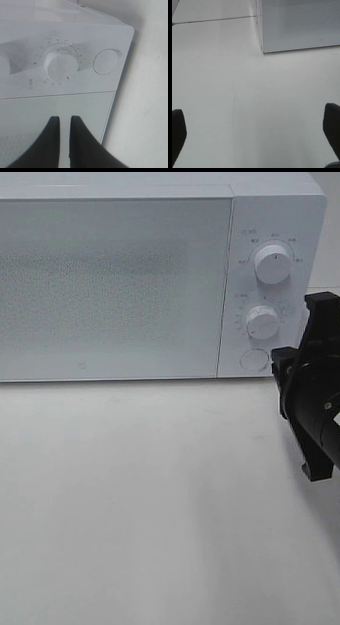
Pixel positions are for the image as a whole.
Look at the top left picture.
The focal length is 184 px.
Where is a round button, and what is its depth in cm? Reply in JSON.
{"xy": [105, 61], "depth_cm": 23.5}
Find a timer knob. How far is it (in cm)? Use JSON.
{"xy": [59, 66], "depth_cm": 20.1}
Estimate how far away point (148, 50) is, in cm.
22.9
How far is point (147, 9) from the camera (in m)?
0.23
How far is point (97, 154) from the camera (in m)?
0.07
